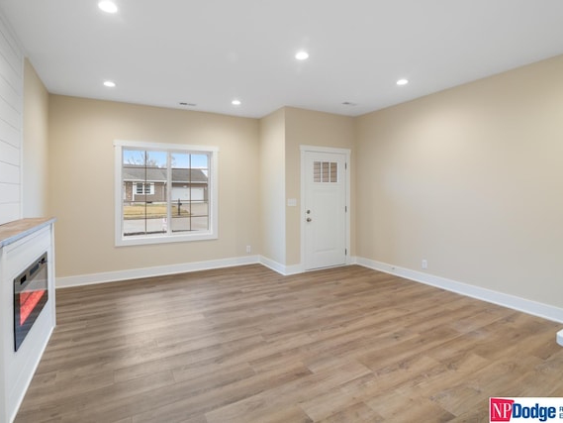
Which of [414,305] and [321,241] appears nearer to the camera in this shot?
[414,305]

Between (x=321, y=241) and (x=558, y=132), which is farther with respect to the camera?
(x=321, y=241)

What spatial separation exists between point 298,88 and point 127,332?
3.68 meters

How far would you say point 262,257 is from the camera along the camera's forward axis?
18.8ft

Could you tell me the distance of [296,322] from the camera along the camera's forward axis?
3.18m

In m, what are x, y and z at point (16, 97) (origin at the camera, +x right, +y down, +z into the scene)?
(-2.61, -1.12, 2.77)

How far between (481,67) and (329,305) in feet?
11.0

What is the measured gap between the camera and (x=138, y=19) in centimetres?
247

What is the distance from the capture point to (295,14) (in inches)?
96.5

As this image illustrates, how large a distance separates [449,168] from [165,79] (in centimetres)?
409

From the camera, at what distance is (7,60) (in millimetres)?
2548

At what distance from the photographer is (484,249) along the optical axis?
392 cm

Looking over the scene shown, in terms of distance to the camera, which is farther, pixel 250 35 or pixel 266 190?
pixel 266 190

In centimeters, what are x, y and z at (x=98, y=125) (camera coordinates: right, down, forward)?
(-285, -134, 443)

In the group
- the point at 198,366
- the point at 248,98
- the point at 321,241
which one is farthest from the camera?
the point at 321,241

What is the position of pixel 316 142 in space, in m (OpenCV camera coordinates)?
(0.61, -1.24, 5.29)

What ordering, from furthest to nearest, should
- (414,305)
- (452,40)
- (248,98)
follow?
(248,98) → (414,305) → (452,40)

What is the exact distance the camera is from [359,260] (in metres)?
5.80

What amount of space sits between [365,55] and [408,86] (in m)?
1.26

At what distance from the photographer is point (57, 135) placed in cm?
418

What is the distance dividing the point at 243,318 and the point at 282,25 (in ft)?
9.71

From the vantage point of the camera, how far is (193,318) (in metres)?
3.24

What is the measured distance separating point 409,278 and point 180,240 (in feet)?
12.8
